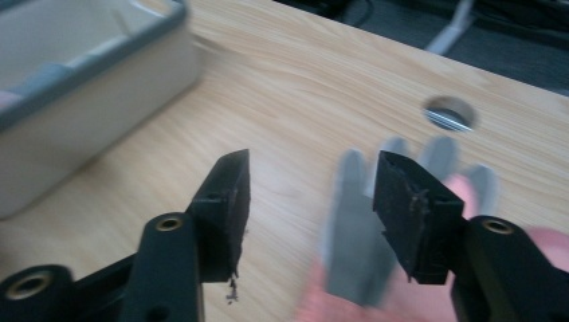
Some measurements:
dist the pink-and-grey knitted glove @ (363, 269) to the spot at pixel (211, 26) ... 38.6 centimetres
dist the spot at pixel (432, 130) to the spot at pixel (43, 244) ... 35.4 centimetres
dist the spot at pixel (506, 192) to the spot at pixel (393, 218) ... 20.8 centimetres
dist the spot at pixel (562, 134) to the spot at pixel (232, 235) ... 33.0 centimetres
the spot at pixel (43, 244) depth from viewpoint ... 23.6 centimetres
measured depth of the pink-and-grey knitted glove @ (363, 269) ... 17.2 centimetres
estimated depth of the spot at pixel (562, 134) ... 26.4 centimetres
